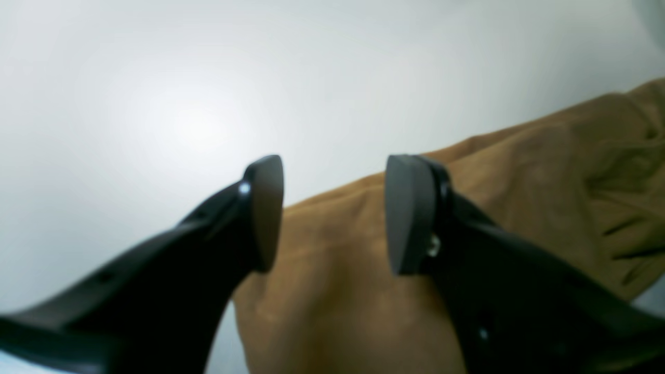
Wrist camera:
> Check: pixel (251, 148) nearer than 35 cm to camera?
Yes
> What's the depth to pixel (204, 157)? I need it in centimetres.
17.5 cm
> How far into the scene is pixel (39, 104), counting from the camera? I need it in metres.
0.171 m
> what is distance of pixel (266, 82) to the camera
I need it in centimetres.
18.7 cm
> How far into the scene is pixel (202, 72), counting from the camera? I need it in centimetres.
18.4 cm
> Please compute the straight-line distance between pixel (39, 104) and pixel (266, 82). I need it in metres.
0.139 m
